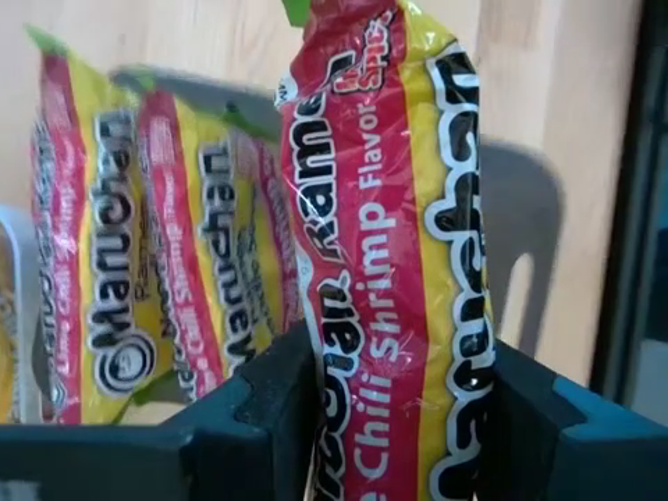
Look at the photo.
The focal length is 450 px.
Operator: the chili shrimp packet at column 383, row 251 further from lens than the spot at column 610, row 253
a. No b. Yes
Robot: a. No
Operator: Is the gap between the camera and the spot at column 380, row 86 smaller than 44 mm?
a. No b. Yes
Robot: a. No
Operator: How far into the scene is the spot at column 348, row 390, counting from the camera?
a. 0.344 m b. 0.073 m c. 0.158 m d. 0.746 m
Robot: b. 0.073 m
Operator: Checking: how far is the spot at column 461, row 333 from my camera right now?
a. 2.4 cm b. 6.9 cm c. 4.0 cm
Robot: b. 6.9 cm
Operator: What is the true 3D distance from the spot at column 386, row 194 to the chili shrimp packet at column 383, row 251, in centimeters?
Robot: 0.9 cm
